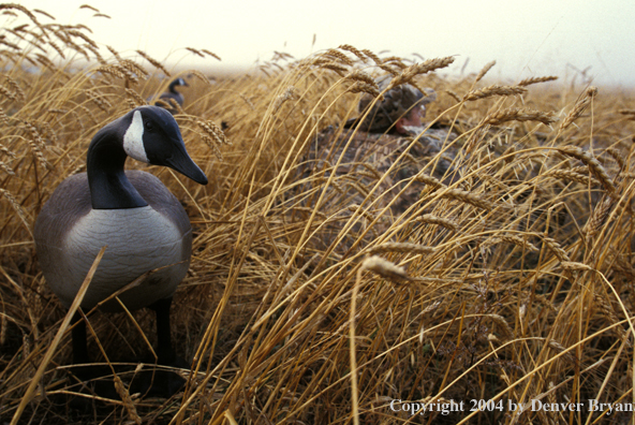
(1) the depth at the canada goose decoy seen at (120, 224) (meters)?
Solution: 0.911
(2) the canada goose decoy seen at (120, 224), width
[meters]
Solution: 0.278
